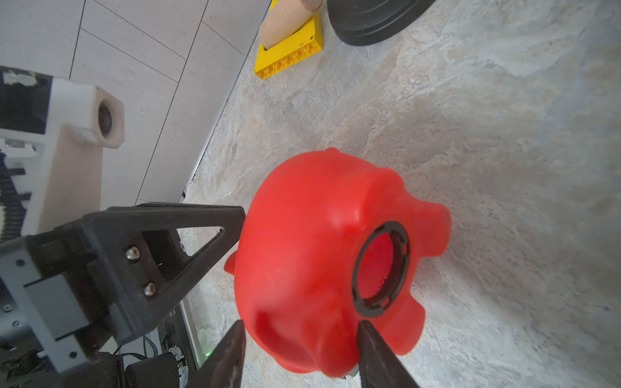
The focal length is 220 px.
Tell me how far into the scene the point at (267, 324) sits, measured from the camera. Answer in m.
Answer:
approximately 0.089 metres
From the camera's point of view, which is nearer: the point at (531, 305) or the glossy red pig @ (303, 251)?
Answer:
the glossy red pig @ (303, 251)
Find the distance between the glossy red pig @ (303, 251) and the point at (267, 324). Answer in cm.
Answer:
approximately 3.4 centimetres
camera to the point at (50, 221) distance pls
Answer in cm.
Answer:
approximately 12.1 centimetres
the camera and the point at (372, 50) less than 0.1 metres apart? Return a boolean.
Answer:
false
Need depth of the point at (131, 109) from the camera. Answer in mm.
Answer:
approximately 374 millimetres
